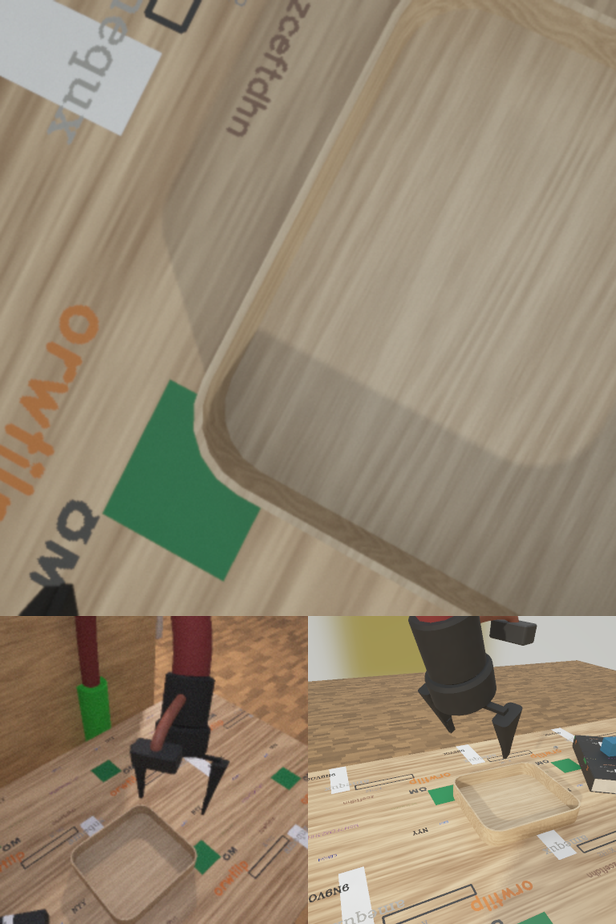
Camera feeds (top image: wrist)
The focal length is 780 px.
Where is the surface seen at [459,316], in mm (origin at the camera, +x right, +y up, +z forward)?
(50, -3, 255)

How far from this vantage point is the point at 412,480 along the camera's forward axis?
25.6 cm

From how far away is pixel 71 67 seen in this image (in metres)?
0.28

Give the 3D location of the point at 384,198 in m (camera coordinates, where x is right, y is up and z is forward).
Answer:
(0.026, 0.037, 0.260)

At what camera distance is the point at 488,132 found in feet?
0.84

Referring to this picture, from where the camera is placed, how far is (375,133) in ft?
0.86

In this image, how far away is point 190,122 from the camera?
0.900 ft

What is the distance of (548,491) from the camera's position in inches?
9.79

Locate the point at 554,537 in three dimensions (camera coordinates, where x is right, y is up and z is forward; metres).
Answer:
(0.080, -0.074, 0.248)

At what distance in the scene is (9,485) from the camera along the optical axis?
0.28 meters

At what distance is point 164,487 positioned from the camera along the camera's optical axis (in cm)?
27.1

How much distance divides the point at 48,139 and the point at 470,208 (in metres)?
0.15

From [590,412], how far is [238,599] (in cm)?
13.3

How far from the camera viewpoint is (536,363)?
0.823ft
